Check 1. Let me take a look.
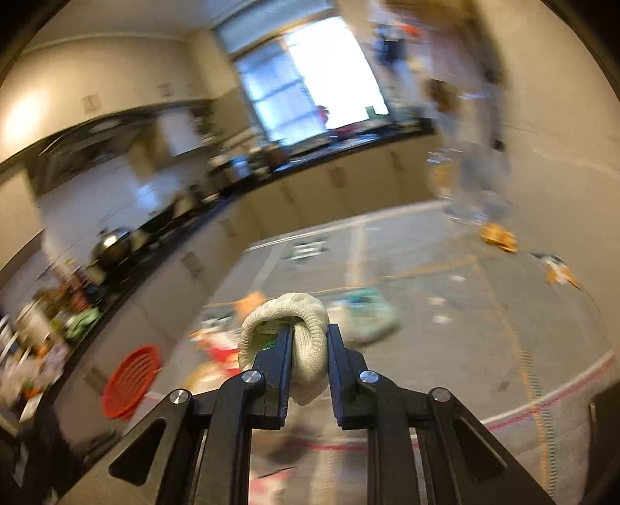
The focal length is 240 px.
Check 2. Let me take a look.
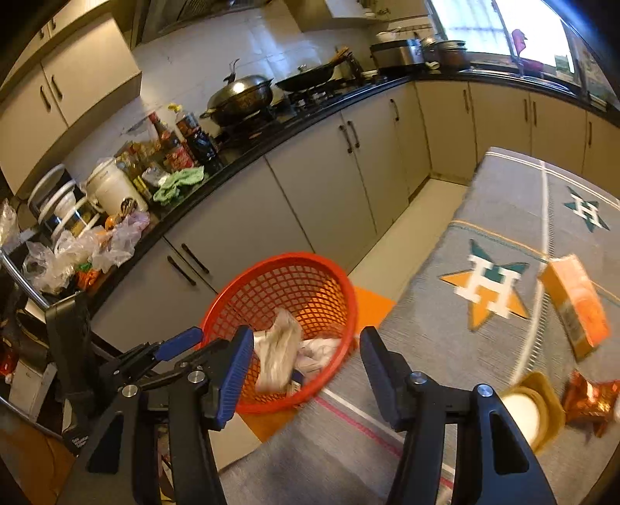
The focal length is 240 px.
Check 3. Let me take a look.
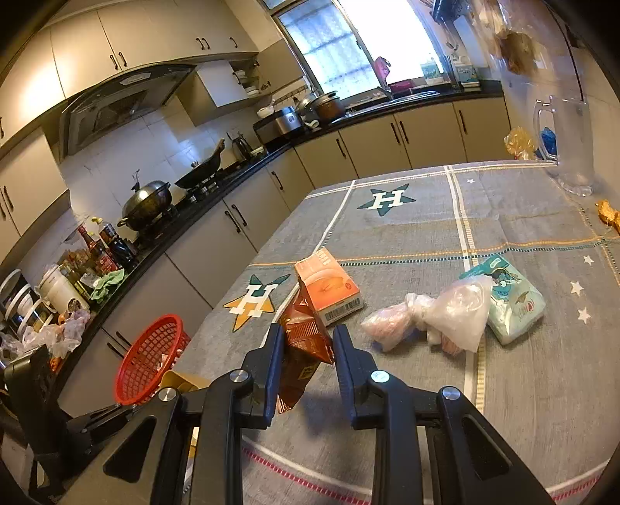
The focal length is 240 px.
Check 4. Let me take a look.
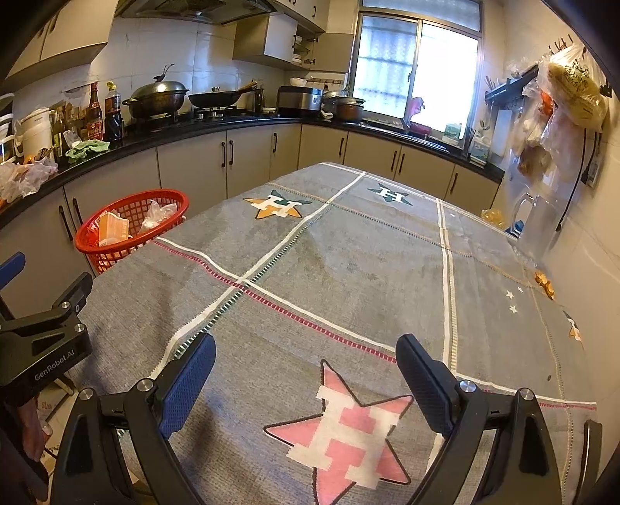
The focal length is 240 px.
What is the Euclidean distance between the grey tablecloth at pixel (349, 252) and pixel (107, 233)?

about 14.5 inches

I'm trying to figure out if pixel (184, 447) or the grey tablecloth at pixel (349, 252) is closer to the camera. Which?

pixel (184, 447)

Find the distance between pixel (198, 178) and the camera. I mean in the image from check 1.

about 78.0 inches

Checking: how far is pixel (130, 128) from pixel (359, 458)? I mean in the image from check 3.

about 70.3 inches

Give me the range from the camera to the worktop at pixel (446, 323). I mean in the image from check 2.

about 7.1 inches

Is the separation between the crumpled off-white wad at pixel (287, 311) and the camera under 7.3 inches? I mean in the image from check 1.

yes

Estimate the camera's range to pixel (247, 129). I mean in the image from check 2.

about 34.3 inches

